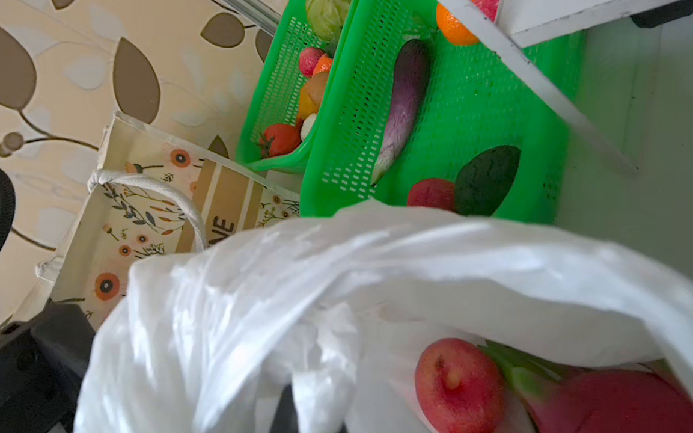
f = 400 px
(1) Going by depth from the camera, is the spot at pixel (69,323) the nearer one relative to the spot at pixel (380,61)?
Solution: yep
(2) The spot at pixel (186,152) — depth? Give it in cm. Round it. Write numbers in words.
Solution: fifty-three centimetres
(3) Measure the straight-line distance from the spot at pixel (186,152) to the spot at pixel (118,118). Give it in cm. Round it. Write numbers in words.
Solution: nine centimetres
(4) Calculate the distance from the spot at pixel (178,227) to the spot at pixel (69,323). Give it in cm. Round it. Write numbers in words.
Solution: thirty-four centimetres
(5) Based on this photo, what's the distance between the spot at pixel (380,61) and the spot at pixel (419,47)? Give it in cm. Round it. Write numbers in words.
Solution: five centimetres
(6) For this image, determine the depth of the spot at pixel (419,47). Give it in cm. Round it. Write numbers in words.
Solution: forty-seven centimetres
(7) The spot at pixel (118,118) — depth? Give it in cm. Round it. Write numbers in words.
Solution: forty-eight centimetres
